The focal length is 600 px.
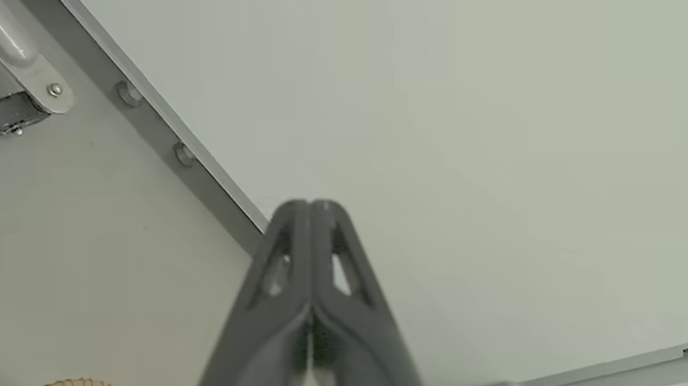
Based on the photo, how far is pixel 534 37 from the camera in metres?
0.600

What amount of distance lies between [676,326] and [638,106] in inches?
13.89

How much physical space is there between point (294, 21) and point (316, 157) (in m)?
0.173

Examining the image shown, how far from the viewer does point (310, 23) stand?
0.617 m

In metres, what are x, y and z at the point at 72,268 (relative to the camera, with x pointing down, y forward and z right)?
(0.078, 0.598, -0.281)

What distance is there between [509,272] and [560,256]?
0.066m

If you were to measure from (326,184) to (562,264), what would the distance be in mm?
318

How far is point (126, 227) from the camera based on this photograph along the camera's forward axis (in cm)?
68.3

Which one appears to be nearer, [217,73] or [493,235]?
[217,73]

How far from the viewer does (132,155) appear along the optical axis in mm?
731

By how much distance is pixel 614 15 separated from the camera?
576mm

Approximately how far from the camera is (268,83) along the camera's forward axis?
666 millimetres

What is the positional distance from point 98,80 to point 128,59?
87 millimetres

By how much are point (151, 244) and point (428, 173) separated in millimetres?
345

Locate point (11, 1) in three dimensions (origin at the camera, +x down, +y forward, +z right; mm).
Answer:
(-224, 650, -384)

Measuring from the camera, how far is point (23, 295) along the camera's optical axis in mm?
541

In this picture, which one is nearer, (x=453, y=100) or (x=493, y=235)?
(x=453, y=100)

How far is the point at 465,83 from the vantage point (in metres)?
0.638

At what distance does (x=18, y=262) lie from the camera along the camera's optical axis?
0.548 m

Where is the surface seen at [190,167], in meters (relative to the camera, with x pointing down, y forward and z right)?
(-0.038, 0.822, -0.213)
